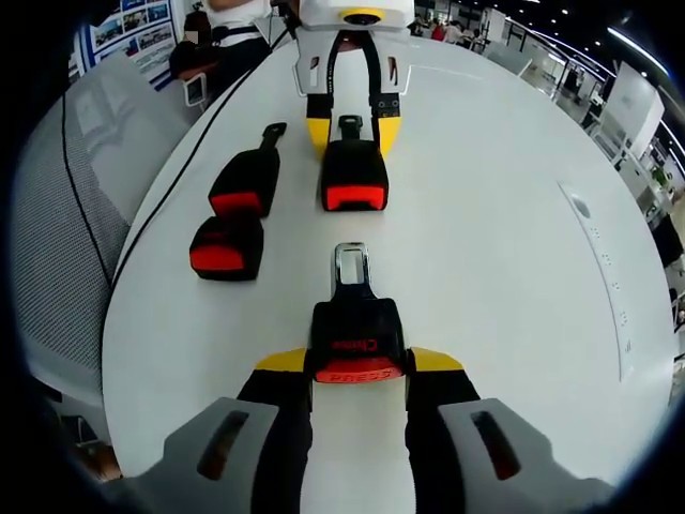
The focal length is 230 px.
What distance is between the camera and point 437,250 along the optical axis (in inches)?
6.46

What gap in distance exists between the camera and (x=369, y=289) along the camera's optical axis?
141mm

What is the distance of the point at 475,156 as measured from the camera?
22.8 centimetres

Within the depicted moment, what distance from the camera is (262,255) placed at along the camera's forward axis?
0.161 metres

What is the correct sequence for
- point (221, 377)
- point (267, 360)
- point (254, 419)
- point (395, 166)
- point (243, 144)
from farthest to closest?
1. point (243, 144)
2. point (395, 166)
3. point (221, 377)
4. point (267, 360)
5. point (254, 419)

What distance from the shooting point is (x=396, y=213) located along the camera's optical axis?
18.1 cm

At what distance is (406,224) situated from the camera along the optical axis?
176 mm

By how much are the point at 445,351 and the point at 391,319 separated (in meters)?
0.048

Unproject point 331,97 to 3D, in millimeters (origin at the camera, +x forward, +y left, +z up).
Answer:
(159, 16, 133)

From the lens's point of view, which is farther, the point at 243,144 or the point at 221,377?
the point at 243,144

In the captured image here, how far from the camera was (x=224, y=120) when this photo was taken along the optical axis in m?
0.286

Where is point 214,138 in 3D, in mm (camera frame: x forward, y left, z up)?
(256, 197, 170)

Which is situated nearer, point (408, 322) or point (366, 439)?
point (366, 439)

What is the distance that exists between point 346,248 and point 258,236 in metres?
0.063

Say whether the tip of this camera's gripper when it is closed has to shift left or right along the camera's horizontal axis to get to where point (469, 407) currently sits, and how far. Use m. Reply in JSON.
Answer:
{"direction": "right", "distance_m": 0.035}

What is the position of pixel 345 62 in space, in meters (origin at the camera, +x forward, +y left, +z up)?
(0.426, 0.012, 0.493)

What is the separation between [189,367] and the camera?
0.117 metres

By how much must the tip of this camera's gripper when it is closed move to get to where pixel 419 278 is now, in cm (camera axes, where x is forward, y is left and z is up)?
(2.7, -4.4, 4.6)

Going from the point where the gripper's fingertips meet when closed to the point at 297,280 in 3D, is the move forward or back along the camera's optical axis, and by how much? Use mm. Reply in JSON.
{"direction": "forward", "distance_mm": 27}

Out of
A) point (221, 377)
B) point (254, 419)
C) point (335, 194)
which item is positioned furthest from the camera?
point (335, 194)

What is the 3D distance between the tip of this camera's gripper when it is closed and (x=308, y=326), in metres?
0.036

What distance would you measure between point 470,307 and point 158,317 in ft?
0.794

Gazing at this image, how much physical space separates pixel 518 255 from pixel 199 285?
0.268 metres

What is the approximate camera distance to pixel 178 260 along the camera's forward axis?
159 mm

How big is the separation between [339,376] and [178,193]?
25.6 cm

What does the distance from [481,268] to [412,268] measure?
0.190 ft

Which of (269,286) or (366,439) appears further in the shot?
(269,286)
